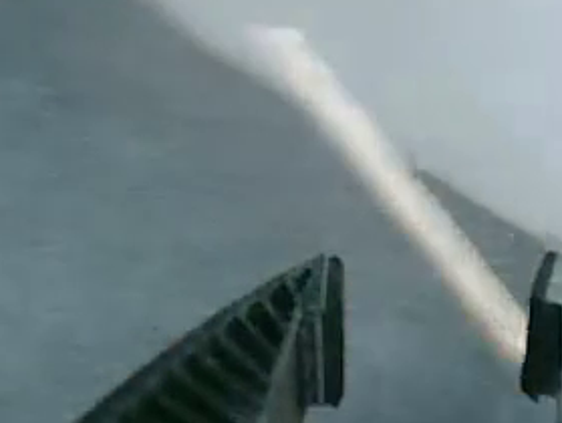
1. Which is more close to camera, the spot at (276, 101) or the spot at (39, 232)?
the spot at (39, 232)
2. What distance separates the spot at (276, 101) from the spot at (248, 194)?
10.7 cm
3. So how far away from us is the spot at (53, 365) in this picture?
40.9 cm
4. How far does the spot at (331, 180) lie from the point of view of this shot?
53.9 cm
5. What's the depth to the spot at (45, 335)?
42.1 cm
